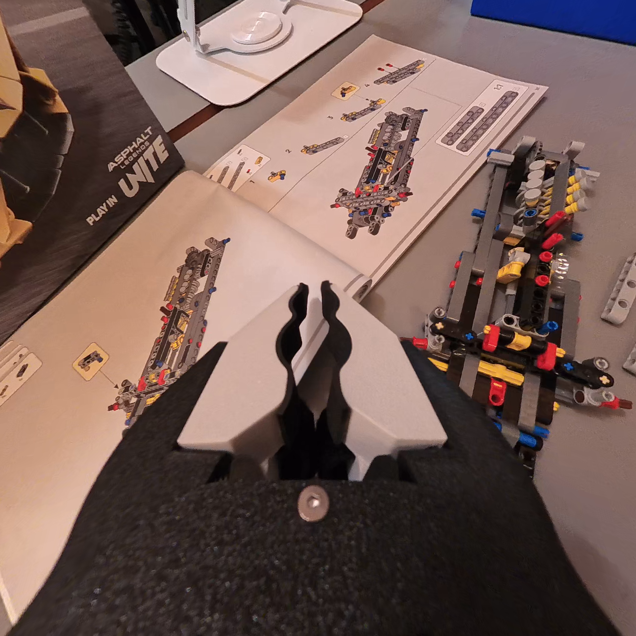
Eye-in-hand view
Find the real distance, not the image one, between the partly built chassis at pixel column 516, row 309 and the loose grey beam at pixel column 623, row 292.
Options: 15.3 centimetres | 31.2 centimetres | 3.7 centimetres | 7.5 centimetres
7.5 centimetres
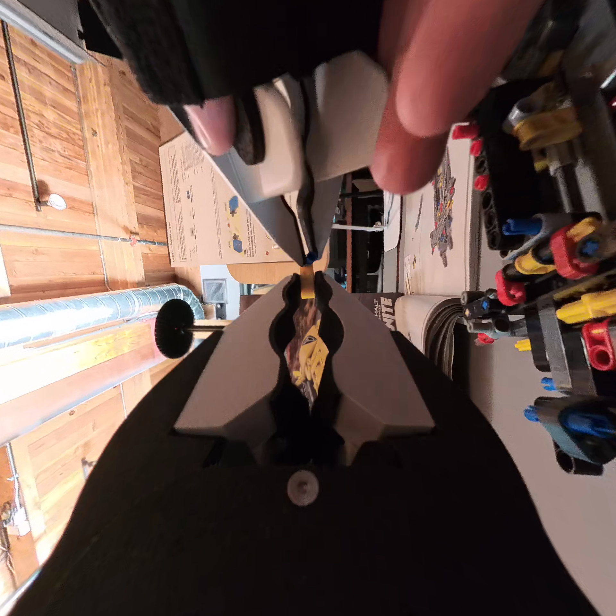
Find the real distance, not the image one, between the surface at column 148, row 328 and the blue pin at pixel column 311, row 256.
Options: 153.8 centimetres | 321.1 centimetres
321.1 centimetres
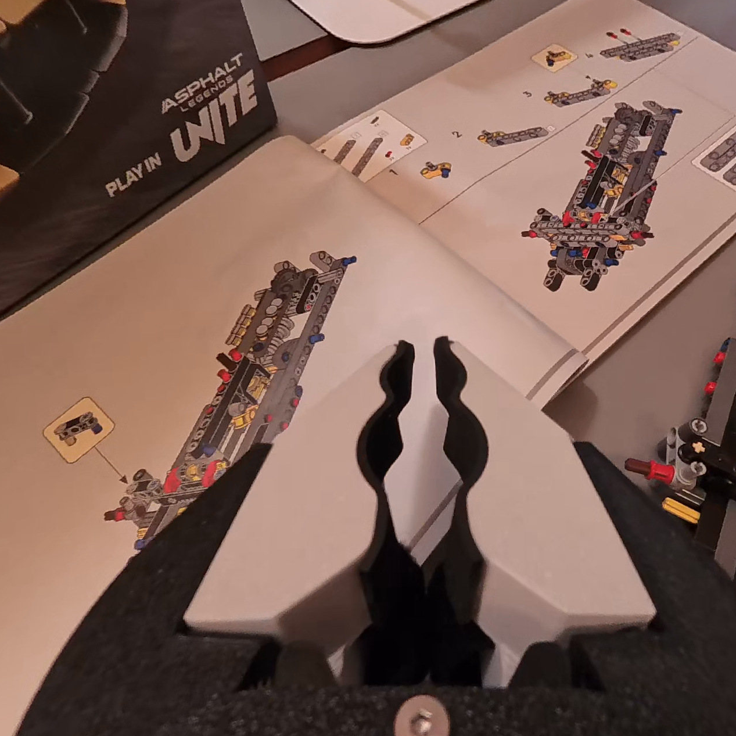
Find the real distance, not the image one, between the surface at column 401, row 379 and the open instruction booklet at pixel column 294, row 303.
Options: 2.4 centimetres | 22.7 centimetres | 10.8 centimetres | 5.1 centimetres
10.8 centimetres
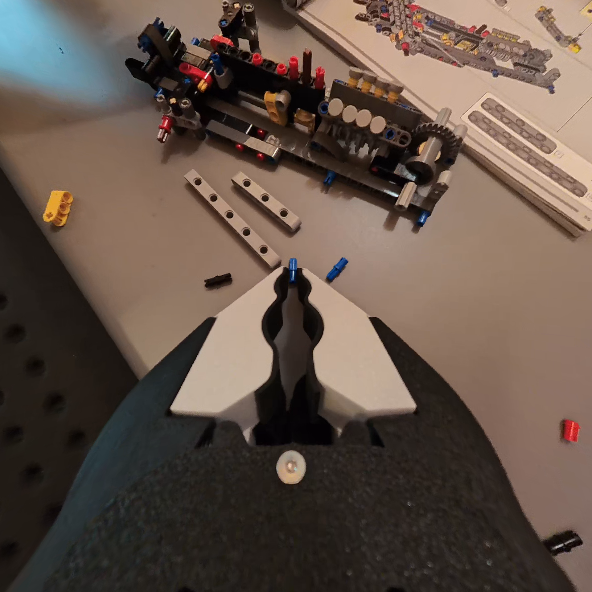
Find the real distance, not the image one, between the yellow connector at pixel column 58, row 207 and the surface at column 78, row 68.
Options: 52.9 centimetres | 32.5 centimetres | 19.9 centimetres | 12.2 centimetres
12.2 centimetres
